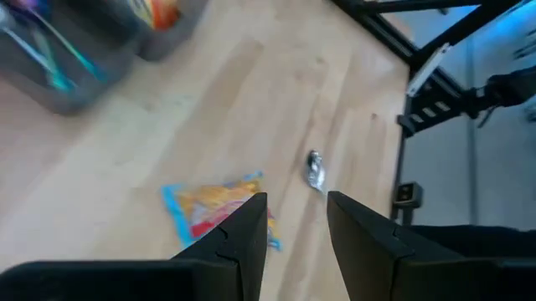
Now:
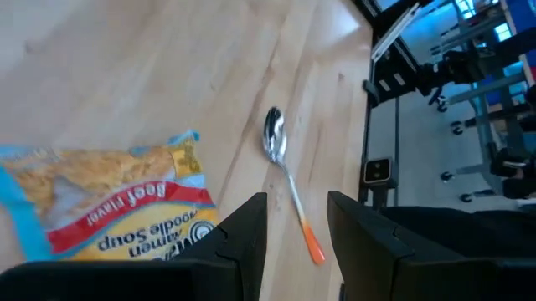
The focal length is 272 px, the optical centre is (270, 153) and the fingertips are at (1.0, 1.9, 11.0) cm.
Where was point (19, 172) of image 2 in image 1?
[178, 196]
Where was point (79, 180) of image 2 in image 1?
[203, 200]
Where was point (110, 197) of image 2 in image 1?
[218, 209]
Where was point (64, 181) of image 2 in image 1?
[196, 201]
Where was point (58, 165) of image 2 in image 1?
[194, 192]
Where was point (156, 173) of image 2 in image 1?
[239, 197]
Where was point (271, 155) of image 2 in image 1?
[312, 184]
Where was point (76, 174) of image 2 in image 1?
[202, 197]
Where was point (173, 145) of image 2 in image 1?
[247, 180]
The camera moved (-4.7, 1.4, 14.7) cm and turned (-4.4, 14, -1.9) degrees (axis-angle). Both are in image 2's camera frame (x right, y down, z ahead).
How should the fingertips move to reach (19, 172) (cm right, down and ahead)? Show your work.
Same point in image 1: (178, 196)
Lens distortion: small
Without the rotation = (178, 196) rotated by (4.4, -14, 1.9) degrees = (96, 174)
Shift in x = 96 − 19 = 77 px
Pixels from centre = 96 − 270 = -174 px
Depth = (focal length × move right − pixels from centre × move ahead) / shift = (272 × (-4.7) − (-174) × 14.7) / 77 = (-1278.4 − (-2557.8)) / 77 = 1279.4 / 77 = 16.6 cm
Right of the camera ≈ -15.5 cm
Down from the camera ≈ 1.2 cm
Offset = (right, down, depth) − fingertips = (-15.5, 1.2, 16.6) − (1.0, 1.9, 11.0) = (-16.5, -0.7, 5.6) cm
If I closed now, would that point be between the fingertips? no
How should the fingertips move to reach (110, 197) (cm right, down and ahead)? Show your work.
Same point in image 1: (218, 209)
Lens distortion: small
Without the rotation = (218, 209) rotated by (4.4, -14, 1.9) degrees = (144, 188)
Shift in x = 144 − 110 = 34 px
Pixels from centre = 144 − 270 = -126 px
Depth = (focal length × move right − pixels from centre × move ahead) / shift = (272 × (-4.7) − (-126) × 14.7) / 34 = (-1278.4 − (-1852.2)) / 34 = 573.8 / 34 = 16.9 cm
Right of the camera = (x − centre x) × depth / focal length = (110 − 270) × 16.9 / 272 = -9.9 cm
Down from the camera = (y − centre y) × depth / focal length = (197 − 153) × 16.9 / 272 = 2.7 cm
Offset = (right, down, depth) − fingertips = (-9.9, 2.7, 16.9) − (1.0, 1.9, 11.0) = (-10.9, 0.8, 5.9) cm
If I closed now, would that point be between the fingertips? no
